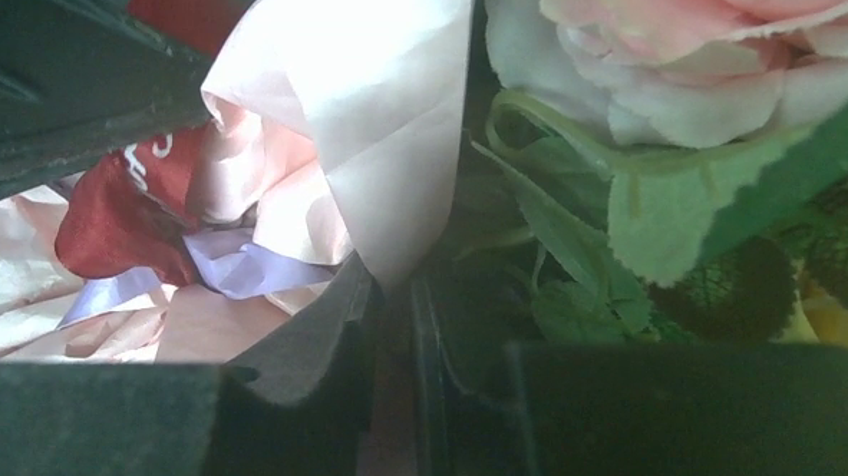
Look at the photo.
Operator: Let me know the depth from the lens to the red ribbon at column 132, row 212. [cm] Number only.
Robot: 14.6
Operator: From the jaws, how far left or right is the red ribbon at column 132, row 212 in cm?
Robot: left by 5.5
